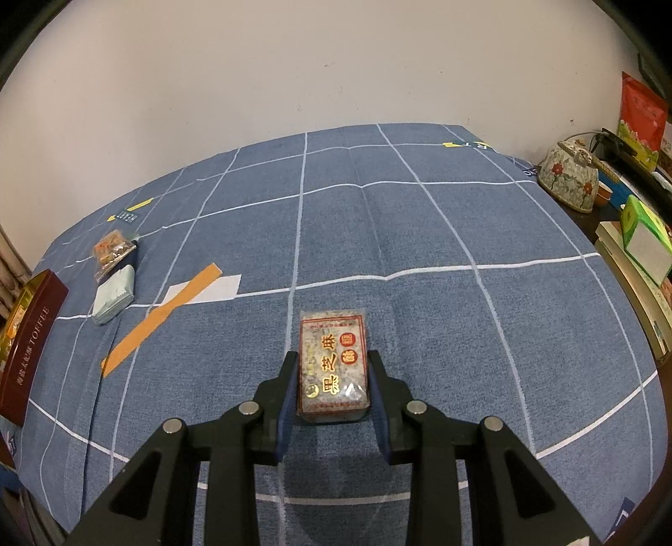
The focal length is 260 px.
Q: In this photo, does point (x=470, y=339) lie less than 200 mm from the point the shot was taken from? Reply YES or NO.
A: YES.
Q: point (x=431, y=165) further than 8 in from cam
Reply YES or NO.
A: YES.
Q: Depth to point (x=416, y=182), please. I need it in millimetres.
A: 239 mm.
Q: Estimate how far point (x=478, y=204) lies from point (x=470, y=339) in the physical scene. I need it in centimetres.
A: 14.6 cm.
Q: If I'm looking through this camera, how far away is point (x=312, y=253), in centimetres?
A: 18.7 cm.
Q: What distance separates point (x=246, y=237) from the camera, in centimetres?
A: 21.5 cm.
